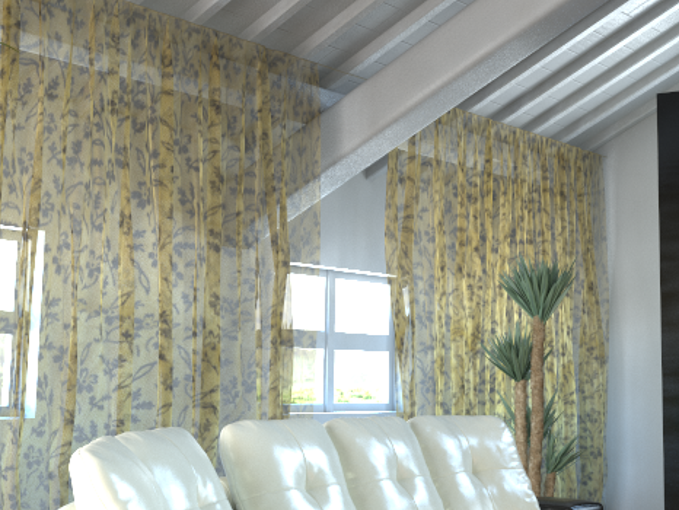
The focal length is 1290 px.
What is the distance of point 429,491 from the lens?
161 inches

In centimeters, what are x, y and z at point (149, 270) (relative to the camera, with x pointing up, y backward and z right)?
(-12, -1054, -156)

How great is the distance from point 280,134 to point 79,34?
2.36 metres

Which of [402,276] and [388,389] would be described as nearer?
[388,389]

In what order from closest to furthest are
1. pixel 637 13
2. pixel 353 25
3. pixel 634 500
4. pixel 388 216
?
pixel 353 25 → pixel 637 13 → pixel 634 500 → pixel 388 216

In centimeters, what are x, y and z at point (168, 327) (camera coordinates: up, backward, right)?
(-75, -1353, -179)

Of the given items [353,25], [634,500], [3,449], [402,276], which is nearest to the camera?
[353,25]

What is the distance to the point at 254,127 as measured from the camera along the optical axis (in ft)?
38.6

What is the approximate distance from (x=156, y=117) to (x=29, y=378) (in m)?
2.36

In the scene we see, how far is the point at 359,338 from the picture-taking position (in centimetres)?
880

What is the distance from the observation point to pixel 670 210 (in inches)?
297

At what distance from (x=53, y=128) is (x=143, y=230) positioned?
111cm

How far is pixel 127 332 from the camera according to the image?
13.9 meters

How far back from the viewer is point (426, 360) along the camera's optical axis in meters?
13.5

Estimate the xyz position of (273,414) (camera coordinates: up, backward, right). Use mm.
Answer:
(-1772, -14538, -744)

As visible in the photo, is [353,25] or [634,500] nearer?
[353,25]

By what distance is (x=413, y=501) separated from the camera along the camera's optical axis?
398 cm

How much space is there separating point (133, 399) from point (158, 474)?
747 cm

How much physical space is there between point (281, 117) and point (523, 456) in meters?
5.06

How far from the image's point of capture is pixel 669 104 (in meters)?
7.59

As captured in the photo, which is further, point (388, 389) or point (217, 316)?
point (217, 316)

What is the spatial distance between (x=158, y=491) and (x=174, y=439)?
1.65 ft

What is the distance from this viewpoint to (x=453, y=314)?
1826 centimetres
